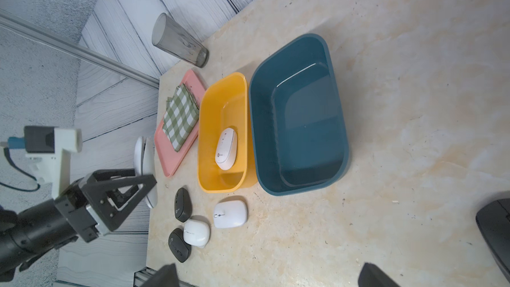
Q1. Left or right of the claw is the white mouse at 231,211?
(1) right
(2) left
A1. (2) left

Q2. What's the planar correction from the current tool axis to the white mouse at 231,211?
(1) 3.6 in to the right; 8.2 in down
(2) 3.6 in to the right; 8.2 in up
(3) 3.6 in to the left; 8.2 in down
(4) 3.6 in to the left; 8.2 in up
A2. (3) 3.6 in to the left; 8.2 in down

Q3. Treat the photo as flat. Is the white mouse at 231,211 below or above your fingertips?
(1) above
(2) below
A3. (1) above

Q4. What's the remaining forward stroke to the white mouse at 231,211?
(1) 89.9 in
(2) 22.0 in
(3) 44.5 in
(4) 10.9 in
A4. (4) 10.9 in

